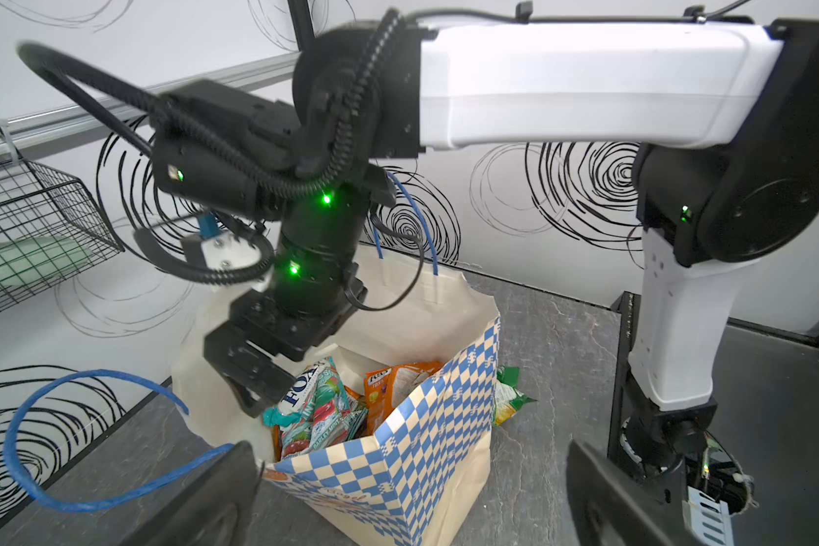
(1) If the right side of the image is trimmed away right up to the gripper, is the green snack packet at <509, 398> removed?
[A] no [B] yes
Solution: B
(2) Seen from the camera, to align the gripper with the green snack packet at <509, 398>, should I move the gripper left or right?
[A] left [B] right
Solution: B
